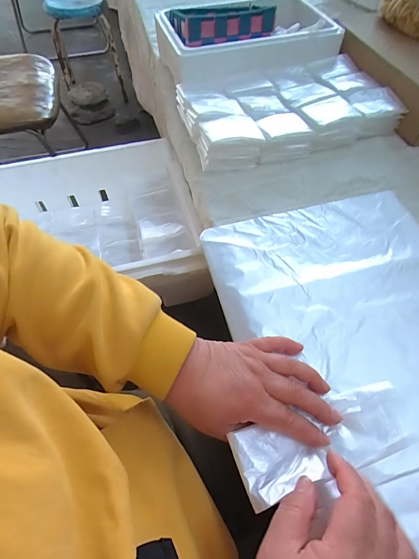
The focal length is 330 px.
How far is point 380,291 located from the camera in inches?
15.60

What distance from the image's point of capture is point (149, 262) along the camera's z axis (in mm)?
508

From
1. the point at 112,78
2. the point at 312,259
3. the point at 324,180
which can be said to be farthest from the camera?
the point at 112,78

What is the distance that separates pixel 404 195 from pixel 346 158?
0.10 m

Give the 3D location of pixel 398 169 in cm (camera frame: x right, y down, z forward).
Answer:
(29.8, -17.3, 51.7)

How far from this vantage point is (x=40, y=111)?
94.5cm

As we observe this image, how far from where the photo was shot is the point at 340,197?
480 millimetres

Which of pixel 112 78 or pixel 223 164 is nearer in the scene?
pixel 223 164

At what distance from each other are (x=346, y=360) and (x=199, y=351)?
0.530 feet

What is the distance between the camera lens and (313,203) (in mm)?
471

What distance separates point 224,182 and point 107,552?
44.3cm

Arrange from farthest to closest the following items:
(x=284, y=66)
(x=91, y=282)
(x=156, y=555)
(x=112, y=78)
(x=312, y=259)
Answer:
(x=112, y=78), (x=284, y=66), (x=312, y=259), (x=91, y=282), (x=156, y=555)

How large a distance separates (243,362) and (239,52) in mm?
532

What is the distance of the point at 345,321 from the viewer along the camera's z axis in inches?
14.87

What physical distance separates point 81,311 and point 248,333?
0.18 m

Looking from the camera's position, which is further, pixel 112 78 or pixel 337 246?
pixel 112 78

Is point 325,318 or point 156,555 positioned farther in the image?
point 325,318

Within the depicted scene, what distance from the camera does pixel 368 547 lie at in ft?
0.68

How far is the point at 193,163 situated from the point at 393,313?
0.36m

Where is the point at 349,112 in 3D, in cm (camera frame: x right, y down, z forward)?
(22.3, -26.7, 52.2)

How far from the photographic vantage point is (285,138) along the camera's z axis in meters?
0.50

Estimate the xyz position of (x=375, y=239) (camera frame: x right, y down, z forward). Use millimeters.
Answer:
(221, -54, 437)

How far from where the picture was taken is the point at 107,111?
4.885ft
